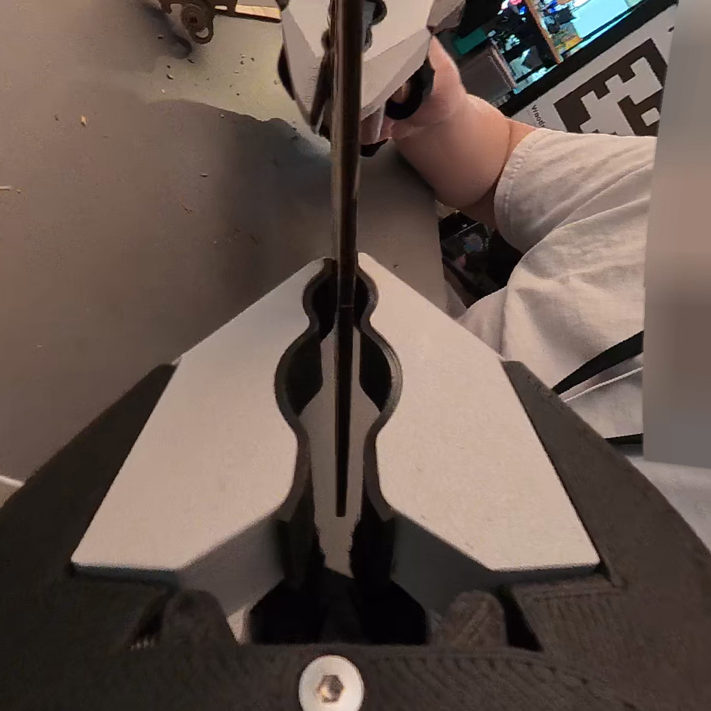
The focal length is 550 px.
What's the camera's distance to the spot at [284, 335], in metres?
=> 0.102 metres
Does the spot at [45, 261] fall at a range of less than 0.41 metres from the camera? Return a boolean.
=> true
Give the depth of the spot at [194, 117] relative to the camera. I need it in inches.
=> 9.9 inches
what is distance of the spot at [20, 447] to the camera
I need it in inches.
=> 5.7 inches
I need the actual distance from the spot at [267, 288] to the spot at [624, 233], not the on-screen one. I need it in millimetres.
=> 303 millimetres
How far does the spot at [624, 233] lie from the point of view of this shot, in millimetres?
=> 417 millimetres
